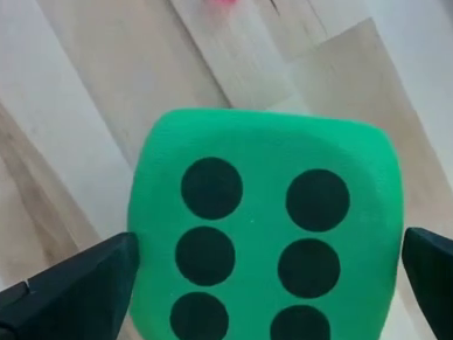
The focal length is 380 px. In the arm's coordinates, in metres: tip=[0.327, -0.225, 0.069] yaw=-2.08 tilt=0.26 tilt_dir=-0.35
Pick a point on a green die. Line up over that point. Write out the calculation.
Green die: at (263, 265)
Going straight down, the gripper lands at: (279, 253)
Offset right in the image ≈ -0.005 m
Offset up in the image ≈ -0.002 m
Image right, in the arm's axes = (cos(yaw), sin(yaw)) = (cos(-2.08), sin(-2.08)) = (-0.487, -0.873)
Image up, in the arm's axes = (-sin(yaw), cos(yaw)) = (0.873, -0.487)
Move = offset right · image right + offset up · image up = -0.005 · (-0.487, -0.873) + (-0.002) · (0.873, -0.487) = (0.001, 0.005) m
Target = tip + move = (0.327, -0.225) + (0.001, 0.005) = (0.328, -0.220) m
Length of the move = √(0.001² + 0.005²) = 0.005 m
Lined up before the move (within 0.02 m)? 0.005 < 0.02, so yes
